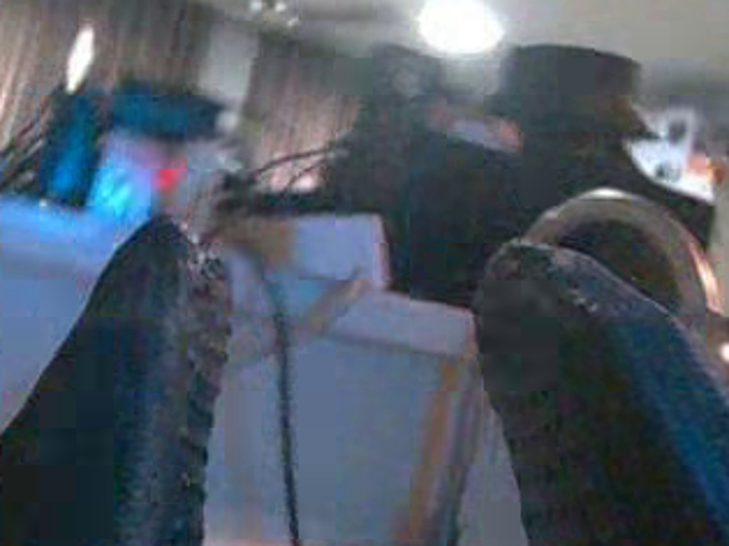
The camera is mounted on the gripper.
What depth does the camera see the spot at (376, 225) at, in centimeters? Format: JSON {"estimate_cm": 64.3}
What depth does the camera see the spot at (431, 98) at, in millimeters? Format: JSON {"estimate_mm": 878}
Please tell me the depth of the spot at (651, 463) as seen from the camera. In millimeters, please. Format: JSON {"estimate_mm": 71}
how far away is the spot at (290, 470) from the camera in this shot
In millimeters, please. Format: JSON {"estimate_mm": 635}
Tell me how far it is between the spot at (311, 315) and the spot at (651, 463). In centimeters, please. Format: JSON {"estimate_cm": 56.4}
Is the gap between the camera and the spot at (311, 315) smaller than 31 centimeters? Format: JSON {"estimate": false}
